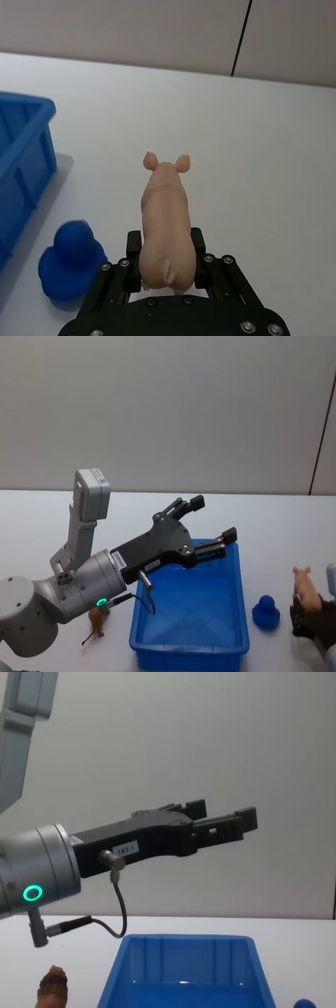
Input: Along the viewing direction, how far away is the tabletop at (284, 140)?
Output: Its depth is about 35.4 centimetres.
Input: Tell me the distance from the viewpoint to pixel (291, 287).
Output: Somewhere near 21.2 centimetres.
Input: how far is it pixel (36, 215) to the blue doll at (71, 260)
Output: Roughly 8.4 centimetres in a straight line.
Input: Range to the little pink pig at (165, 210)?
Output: Depth: 15.4 centimetres.
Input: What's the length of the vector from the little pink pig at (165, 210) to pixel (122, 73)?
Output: I get 35.4 centimetres.
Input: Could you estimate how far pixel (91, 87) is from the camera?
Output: It's 40.9 centimetres away.
